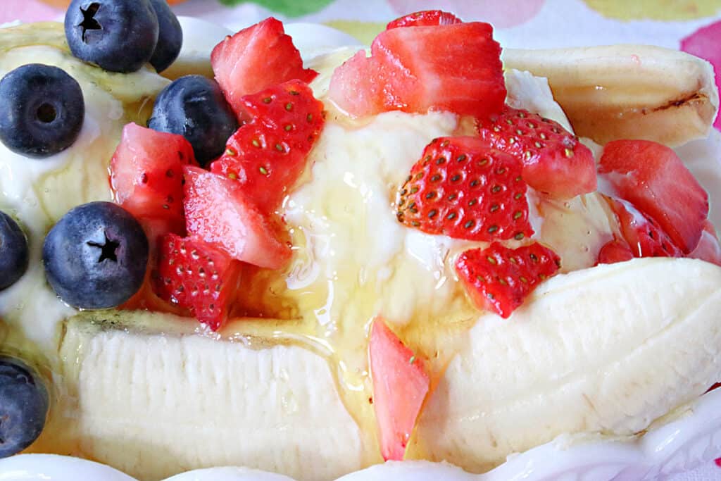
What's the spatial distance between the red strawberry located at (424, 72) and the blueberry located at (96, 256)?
Looks like 5.6 cm.

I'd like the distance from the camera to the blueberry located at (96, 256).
Maybe 17.2 cm.

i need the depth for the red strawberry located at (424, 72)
The red strawberry located at (424, 72) sits about 18.2 cm away.

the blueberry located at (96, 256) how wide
I'd say 1.6 cm.

